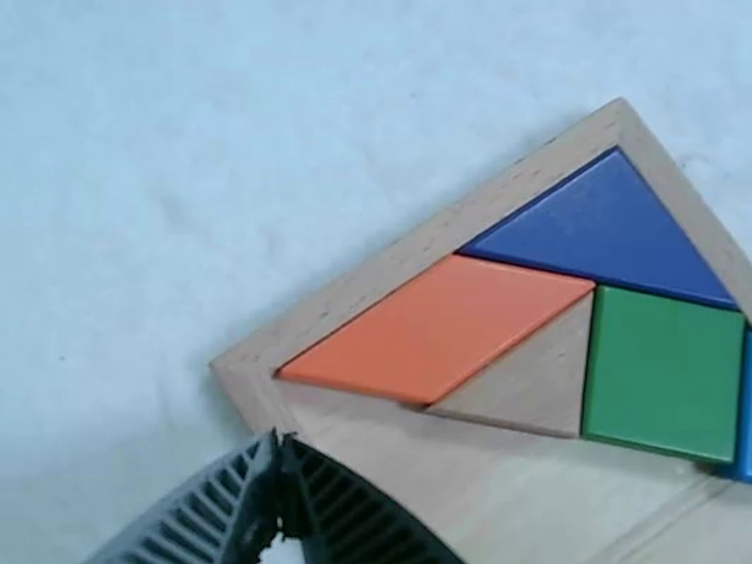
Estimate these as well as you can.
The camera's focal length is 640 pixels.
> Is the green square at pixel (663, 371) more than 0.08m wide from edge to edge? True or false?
false
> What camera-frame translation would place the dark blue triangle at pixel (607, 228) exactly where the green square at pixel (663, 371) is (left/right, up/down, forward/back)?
right by 0.010m, then down by 0.033m, then back by 0.006m
